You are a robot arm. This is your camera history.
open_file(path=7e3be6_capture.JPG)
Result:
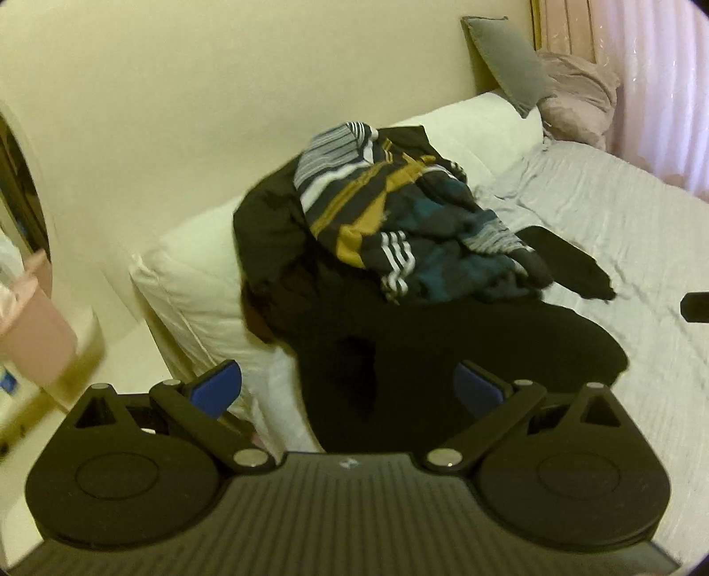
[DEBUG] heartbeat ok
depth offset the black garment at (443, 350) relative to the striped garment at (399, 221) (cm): -9.5
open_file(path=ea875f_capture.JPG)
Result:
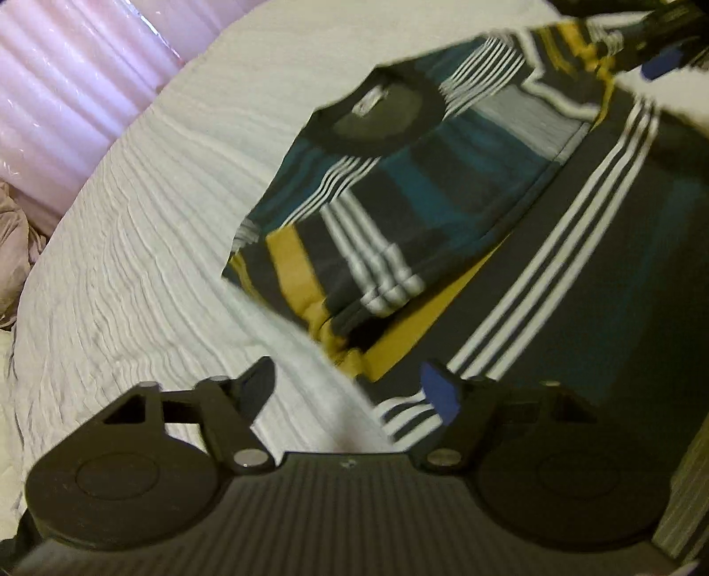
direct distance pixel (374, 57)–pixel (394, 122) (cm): 17.4
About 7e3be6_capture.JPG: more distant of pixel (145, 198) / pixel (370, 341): pixel (145, 198)
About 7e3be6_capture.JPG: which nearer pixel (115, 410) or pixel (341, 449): pixel (115, 410)
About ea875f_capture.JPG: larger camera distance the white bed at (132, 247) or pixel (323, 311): white bed at (132, 247)
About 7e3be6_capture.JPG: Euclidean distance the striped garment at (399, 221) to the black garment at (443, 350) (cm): 19.2
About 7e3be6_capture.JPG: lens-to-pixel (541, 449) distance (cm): 5.8
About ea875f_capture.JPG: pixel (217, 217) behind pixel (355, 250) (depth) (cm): 9.4
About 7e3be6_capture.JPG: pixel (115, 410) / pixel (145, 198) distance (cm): 55.3
